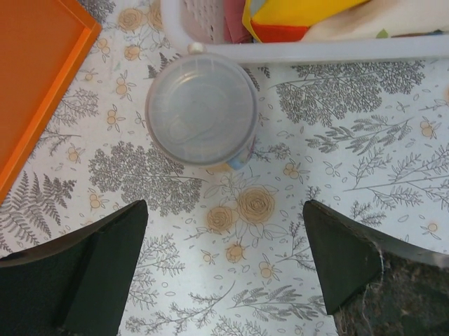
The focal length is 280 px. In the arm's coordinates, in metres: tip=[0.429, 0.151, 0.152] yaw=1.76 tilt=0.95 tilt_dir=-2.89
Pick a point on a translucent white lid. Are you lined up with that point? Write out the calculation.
Translucent white lid: at (201, 108)
Going straight down, the gripper lands at: (240, 198)
Gap right in the image ≈ -0.014 m
Gap up in the image ≈ 0.054 m
Image right, in the arm's axes = (cos(yaw), sin(yaw)) = (cos(1.76), sin(1.76)) = (-0.188, 0.982)
Image up, in the arm's axes = (-sin(yaw), cos(yaw)) = (-0.982, -0.188)
Move = gap right × image right + gap up × image up = -0.014 × (-0.188, 0.982) + 0.054 × (-0.982, -0.188) = (-0.050, -0.024) m
Target = tip + move = (0.429, 0.151) + (-0.050, -0.024) = (0.379, 0.127) m
Length of the move = √((-0.050)² + (-0.024)²) = 0.055 m
Lined up (within 0.02 m)? 0.055 ≥ 0.02, so no
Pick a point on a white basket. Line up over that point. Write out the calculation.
White basket: at (191, 21)
Going straight down, the gripper lands at: (240, 198)
Gap right in the image ≈ -0.033 m
Gap up in the image ≈ 0.141 m
Image right, in the arm's axes = (cos(yaw), sin(yaw)) = (cos(1.76), sin(1.76)) = (-0.188, 0.982)
Image up, in the arm's axes = (-sin(yaw), cos(yaw)) = (-0.982, -0.188)
Move = gap right × image right + gap up × image up = -0.033 × (-0.188, 0.982) + 0.141 × (-0.982, -0.188) = (-0.132, -0.059) m
Target = tip + move = (0.429, 0.151) + (-0.132, -0.059) = (0.297, 0.092) m
Length of the move = √((-0.132)² + (-0.059)²) = 0.145 m
Lined up already (within 0.02 m)? 0.145 ≥ 0.02, so no
